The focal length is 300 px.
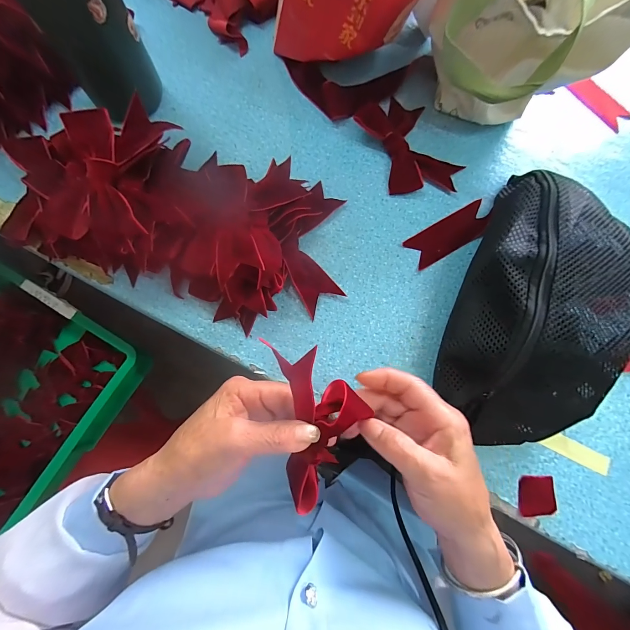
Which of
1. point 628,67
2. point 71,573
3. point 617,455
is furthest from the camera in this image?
point 628,67

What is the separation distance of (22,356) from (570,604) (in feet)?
4.370

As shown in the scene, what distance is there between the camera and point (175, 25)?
40.1cm

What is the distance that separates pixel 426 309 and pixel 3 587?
1.296 ft

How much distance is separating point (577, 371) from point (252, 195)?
325 millimetres

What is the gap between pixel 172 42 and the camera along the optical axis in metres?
0.392

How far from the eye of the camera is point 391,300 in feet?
1.059

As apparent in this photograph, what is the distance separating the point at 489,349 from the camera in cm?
25.2

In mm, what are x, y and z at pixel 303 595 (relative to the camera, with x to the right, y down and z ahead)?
(-8, 183, 197)

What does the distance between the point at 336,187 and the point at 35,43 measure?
1.143 ft

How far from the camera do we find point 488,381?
25.2 cm

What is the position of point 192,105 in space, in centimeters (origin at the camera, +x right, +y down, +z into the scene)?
(-15.2, -25.9, 37.3)

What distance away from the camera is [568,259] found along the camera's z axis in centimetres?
24.6

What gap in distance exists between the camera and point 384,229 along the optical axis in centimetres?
34.2

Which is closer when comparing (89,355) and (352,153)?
(352,153)

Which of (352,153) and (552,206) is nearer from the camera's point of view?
(552,206)

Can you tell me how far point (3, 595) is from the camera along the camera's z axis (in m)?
0.199

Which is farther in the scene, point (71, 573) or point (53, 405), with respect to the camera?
point (53, 405)

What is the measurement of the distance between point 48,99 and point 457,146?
0.492 m

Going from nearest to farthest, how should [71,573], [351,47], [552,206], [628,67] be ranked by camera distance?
[71,573]
[552,206]
[351,47]
[628,67]

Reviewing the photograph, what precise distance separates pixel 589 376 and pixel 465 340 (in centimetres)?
10.5

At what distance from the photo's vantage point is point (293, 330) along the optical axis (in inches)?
12.28

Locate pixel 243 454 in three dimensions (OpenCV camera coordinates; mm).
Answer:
(-46, 90, 195)
